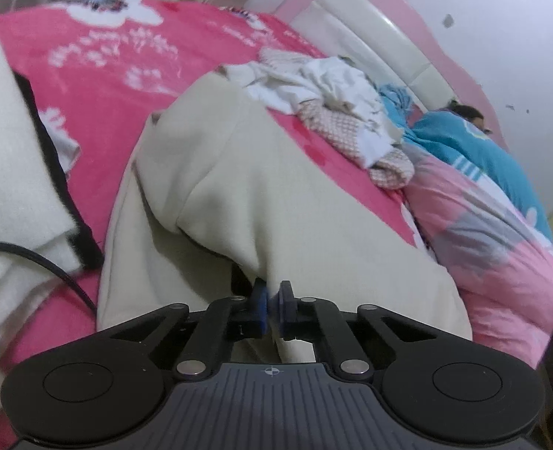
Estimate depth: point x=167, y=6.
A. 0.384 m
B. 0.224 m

A

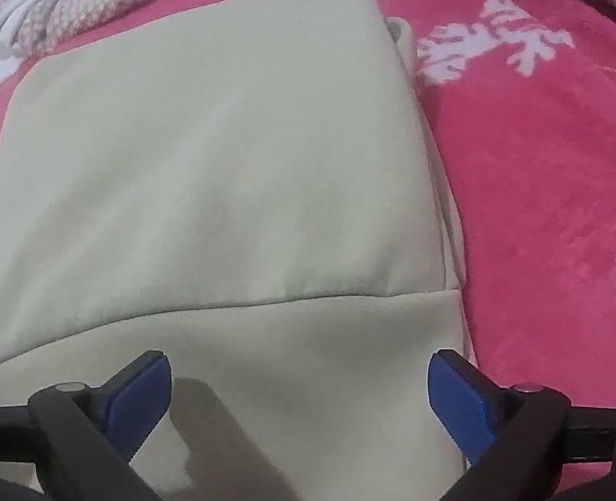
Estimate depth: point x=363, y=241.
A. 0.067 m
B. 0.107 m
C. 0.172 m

C

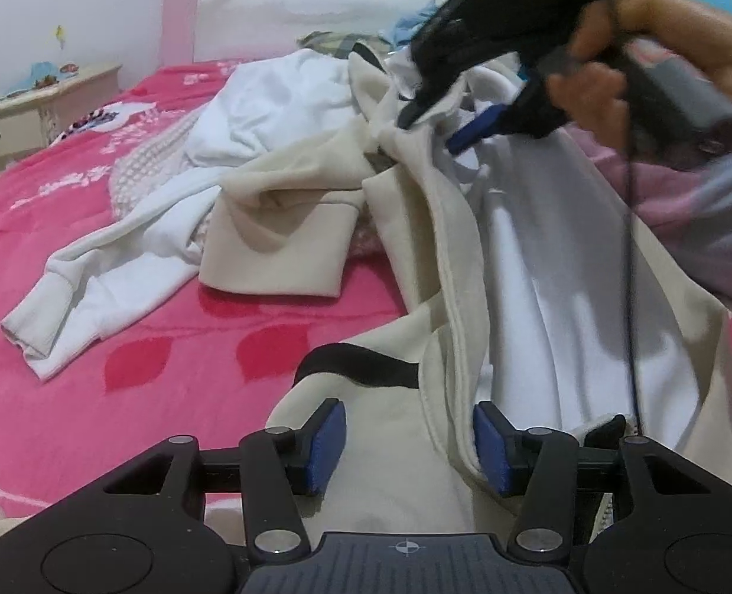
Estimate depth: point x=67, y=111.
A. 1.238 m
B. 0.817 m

B

